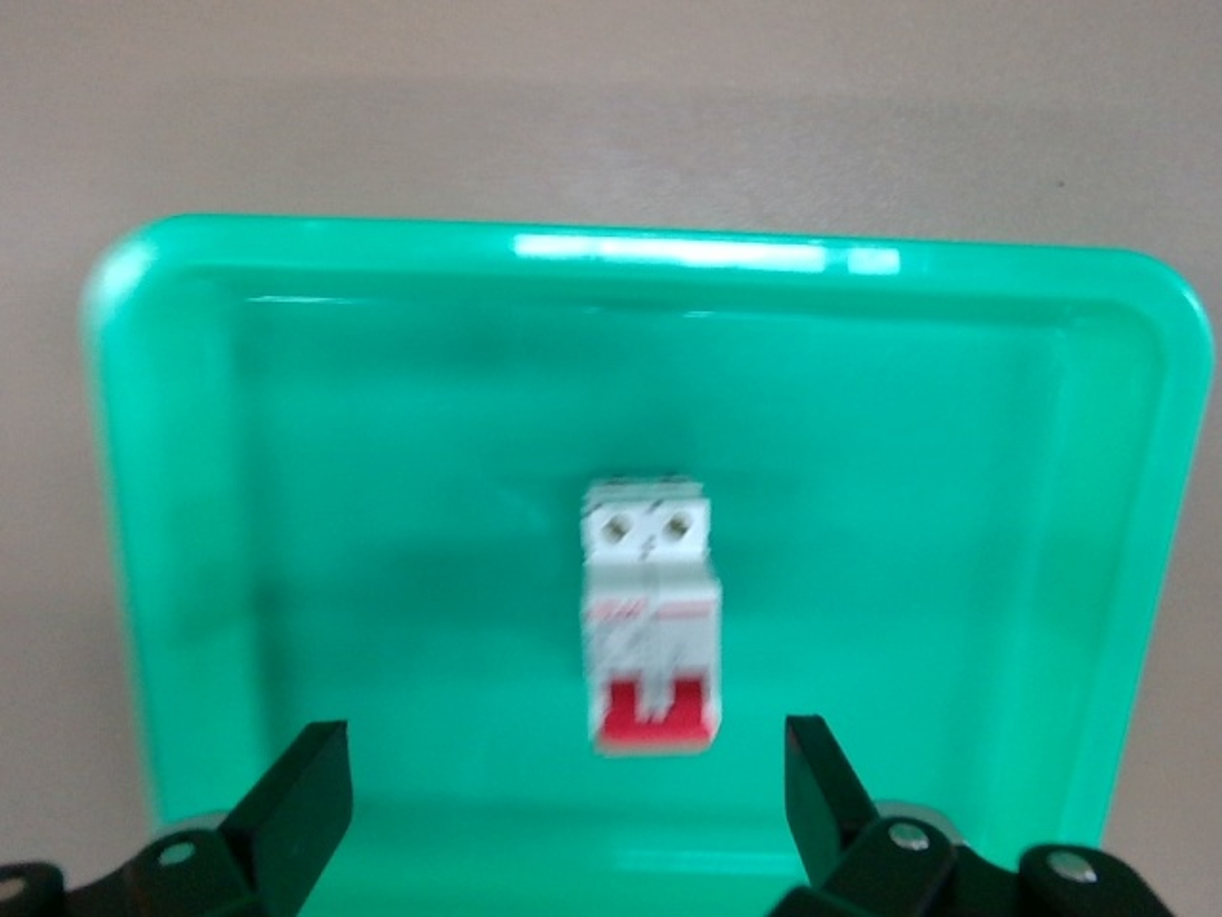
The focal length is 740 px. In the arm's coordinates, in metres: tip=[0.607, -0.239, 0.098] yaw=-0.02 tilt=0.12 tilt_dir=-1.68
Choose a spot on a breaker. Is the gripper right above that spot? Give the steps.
Breaker: pixel (653, 616)
Going straight down, the gripper lands at: (584, 562)
Offset right in the image ≈ 0.021 m
Offset up in the image ≈ 0.009 m (measured parallel to the ground, though from here the point appears below the landing spot)
Image right, in the arm's axes = (cos(yaw), sin(yaw)) = (cos(-0.02), sin(-0.02)) = (1.000, -0.020)
Image up, in the arm's axes = (-sin(yaw), cos(yaw)) = (0.020, 1.000)
Move = offset right · image right + offset up · image up = 0.021 · (1.000, -0.020) + 0.009 · (0.020, 1.000) = (0.021, 0.009) m
New position = tip + move = (0.607, -0.239) + (0.021, 0.009) = (0.628, -0.230) m
Length of the move = √(0.021² + 0.009²) = 0.023 m
Lined up (within 0.02 m)? 0.023 ≥ 0.02, so no
